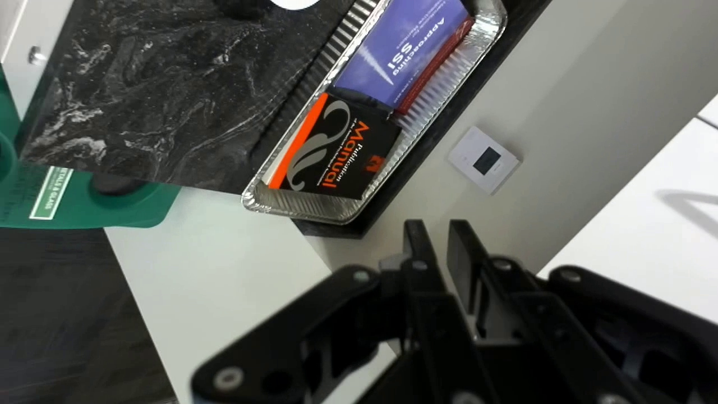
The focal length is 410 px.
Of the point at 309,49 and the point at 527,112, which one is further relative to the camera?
the point at 527,112

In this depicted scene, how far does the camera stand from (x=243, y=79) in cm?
61.9

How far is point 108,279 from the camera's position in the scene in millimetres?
2117

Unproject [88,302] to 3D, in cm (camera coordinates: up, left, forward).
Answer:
(-51.9, 141.6, 213.9)

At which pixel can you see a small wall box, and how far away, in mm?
[484, 161], 789 mm

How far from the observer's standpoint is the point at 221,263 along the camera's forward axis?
3.015 feet

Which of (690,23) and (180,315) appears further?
(180,315)

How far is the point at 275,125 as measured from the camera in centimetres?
70.5

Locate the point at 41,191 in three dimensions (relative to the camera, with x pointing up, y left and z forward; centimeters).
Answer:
(2.1, 57.3, 73.9)

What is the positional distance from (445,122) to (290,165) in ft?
1.16

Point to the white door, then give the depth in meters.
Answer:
[634, 241], 0.401 meters

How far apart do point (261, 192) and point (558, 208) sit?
51.4 centimetres

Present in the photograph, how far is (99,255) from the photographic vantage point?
1.98 m

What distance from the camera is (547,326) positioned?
0.303ft

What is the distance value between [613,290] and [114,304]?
2.63m

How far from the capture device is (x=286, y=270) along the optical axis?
815mm

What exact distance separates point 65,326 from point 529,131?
8.002 ft

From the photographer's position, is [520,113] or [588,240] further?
[520,113]

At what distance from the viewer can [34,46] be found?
53.4 cm
